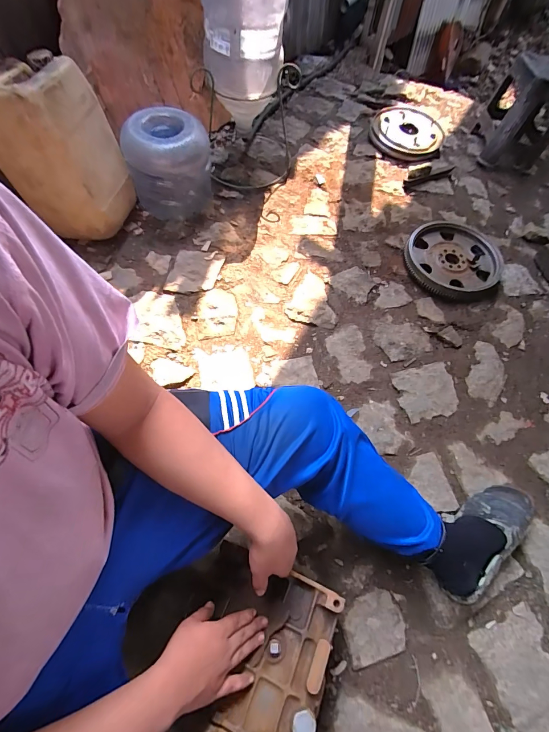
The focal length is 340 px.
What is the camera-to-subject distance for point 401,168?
134.4cm

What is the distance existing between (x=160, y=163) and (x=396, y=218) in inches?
32.55

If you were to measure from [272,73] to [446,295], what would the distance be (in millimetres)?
852

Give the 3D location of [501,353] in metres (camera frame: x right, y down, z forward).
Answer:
(0.686, -0.037, 1.020)

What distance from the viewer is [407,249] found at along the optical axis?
115.8cm

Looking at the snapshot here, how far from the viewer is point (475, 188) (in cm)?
132.3

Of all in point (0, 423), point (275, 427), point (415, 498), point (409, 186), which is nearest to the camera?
point (0, 423)

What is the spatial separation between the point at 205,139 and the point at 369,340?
789mm

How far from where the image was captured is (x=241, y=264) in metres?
1.121

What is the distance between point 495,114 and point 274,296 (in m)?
1.299

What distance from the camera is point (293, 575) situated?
59.8 centimetres

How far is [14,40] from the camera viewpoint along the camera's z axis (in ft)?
2.677

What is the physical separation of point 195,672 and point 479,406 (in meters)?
0.892

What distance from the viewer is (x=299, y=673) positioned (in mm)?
527

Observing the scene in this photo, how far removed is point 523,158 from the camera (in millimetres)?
1348

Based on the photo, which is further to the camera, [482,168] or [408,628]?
[482,168]

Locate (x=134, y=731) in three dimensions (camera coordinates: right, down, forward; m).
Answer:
(-0.153, 0.400, 0.369)

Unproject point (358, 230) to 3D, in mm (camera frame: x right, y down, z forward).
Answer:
(302, -488, 1213)

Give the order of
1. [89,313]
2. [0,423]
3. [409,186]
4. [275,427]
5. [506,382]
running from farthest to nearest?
[409,186] > [506,382] > [275,427] > [89,313] > [0,423]

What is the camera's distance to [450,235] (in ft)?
3.892

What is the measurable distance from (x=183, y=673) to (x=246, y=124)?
1.442m

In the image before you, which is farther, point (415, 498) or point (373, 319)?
point (373, 319)

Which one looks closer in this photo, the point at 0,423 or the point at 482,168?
the point at 0,423
